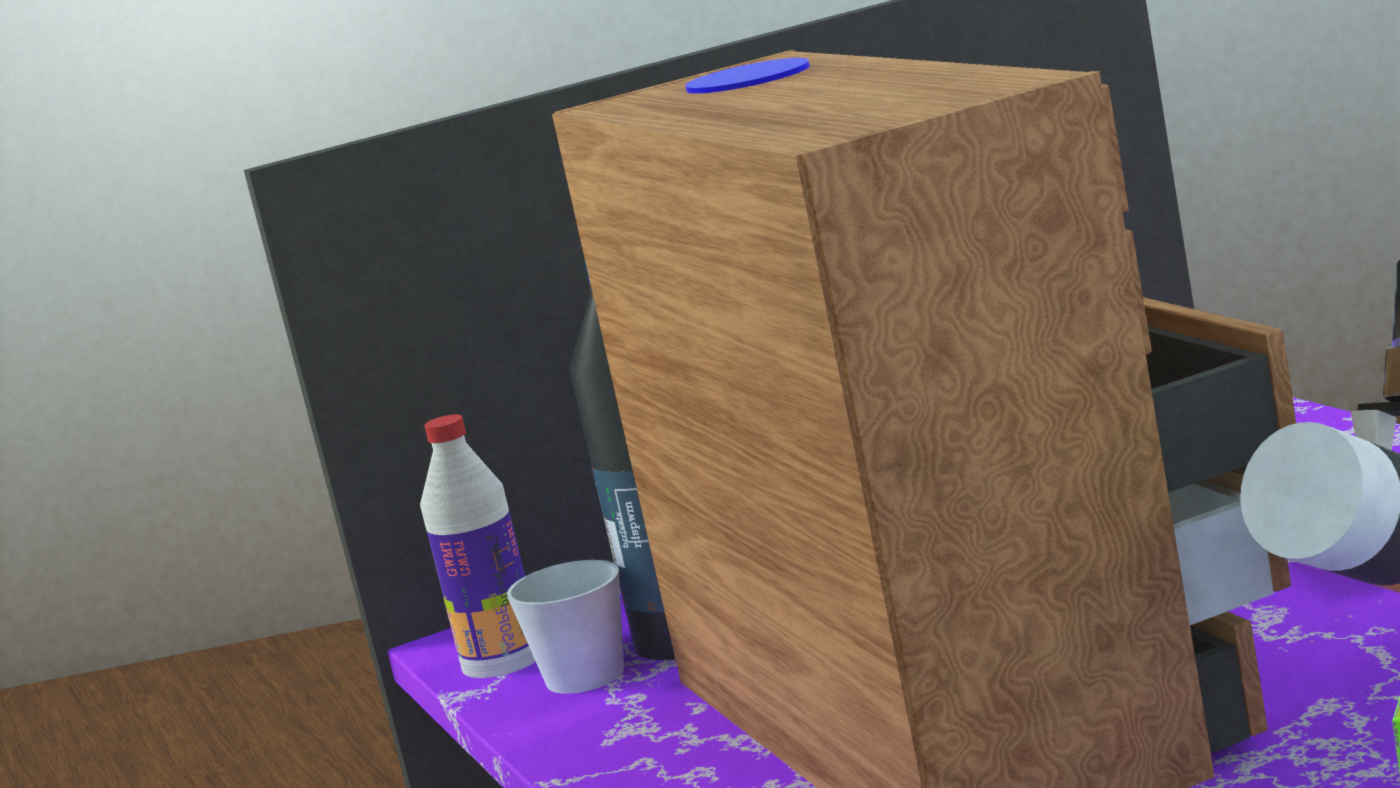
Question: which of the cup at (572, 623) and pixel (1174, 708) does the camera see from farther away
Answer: The cup at (572, 623).

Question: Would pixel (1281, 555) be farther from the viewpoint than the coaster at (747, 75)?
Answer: No.

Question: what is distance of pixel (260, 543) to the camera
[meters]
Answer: 4.72 m.

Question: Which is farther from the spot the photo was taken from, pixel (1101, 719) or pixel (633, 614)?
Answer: Pixel (633, 614).

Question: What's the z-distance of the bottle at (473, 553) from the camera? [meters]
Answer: 1.77 m.

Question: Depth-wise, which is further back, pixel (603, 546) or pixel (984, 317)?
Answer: Pixel (603, 546).

